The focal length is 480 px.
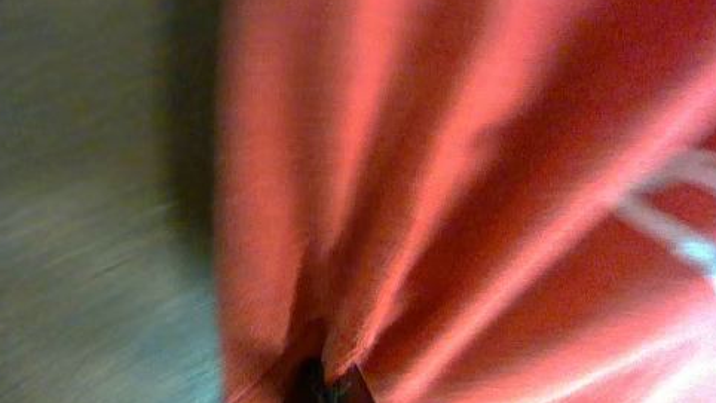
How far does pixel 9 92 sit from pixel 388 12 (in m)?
0.06

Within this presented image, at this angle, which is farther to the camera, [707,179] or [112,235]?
[707,179]

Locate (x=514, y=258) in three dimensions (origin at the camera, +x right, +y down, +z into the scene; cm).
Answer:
(3.2, 1.2, 10.1)

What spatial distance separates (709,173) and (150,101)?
4.60 inches

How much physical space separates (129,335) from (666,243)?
11.7 cm

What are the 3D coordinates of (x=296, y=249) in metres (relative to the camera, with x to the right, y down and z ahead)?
(-0.012, 0.009, 0.091)

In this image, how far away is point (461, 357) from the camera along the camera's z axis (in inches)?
4.13

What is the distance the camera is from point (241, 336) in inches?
3.70

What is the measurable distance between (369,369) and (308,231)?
3.5cm

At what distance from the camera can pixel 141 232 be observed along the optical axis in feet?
0.28

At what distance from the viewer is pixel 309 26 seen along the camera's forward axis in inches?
3.09

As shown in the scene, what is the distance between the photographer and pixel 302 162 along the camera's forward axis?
0.279 ft

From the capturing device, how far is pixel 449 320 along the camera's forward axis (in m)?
0.10

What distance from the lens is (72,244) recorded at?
3.29 inches

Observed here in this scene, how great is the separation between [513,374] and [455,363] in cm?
1.4

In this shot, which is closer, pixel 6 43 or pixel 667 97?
pixel 6 43

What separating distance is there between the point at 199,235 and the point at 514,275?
65mm

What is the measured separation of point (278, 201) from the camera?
0.09 meters

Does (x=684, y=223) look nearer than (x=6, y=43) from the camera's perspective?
No

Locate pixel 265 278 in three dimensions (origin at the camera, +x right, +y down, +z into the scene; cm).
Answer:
(-1.8, 1.5, 9.1)

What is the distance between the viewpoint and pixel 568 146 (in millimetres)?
98
